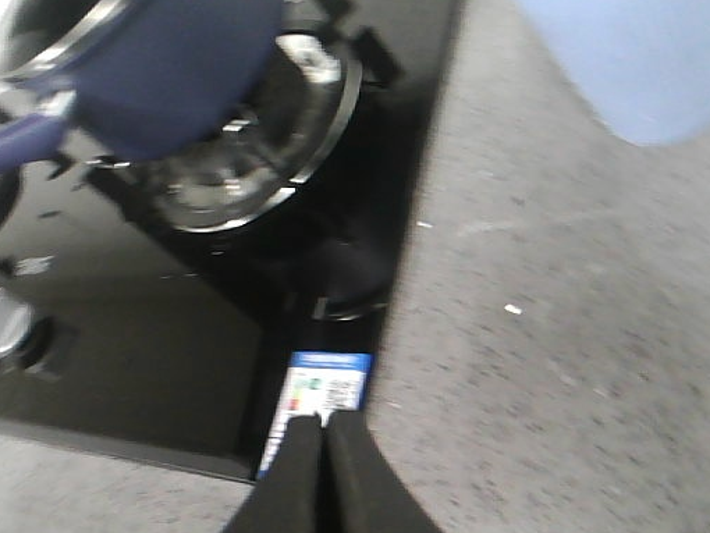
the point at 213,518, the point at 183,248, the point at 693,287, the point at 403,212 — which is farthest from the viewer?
the point at 183,248

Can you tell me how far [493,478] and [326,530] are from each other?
192mm

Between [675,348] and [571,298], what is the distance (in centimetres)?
4.6

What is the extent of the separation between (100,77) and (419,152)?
173 mm

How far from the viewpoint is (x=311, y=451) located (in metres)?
0.094

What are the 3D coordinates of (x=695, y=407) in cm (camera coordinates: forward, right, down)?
(24.2, 11.8, 4.9)

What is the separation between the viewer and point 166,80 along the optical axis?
0.360 metres

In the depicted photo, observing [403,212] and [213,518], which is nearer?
[213,518]

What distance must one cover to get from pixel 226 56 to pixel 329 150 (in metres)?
0.088

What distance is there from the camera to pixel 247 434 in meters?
0.342

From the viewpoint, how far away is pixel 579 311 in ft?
0.933

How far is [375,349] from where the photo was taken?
1.071 feet

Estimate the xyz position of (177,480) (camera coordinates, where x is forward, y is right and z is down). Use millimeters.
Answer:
(355, -93, 113)

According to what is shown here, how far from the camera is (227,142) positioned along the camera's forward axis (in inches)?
15.99

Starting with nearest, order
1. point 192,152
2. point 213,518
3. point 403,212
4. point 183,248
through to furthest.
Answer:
point 213,518, point 403,212, point 192,152, point 183,248

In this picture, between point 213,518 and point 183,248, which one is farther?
point 183,248

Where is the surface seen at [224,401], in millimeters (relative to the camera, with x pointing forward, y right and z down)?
(363, -70, 72)

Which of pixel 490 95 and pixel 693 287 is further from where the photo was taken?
pixel 490 95

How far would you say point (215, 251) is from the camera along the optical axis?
437 mm

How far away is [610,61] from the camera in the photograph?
0.261 meters

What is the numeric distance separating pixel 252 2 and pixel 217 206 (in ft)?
0.421

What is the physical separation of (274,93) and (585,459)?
275mm

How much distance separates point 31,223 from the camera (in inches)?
23.95
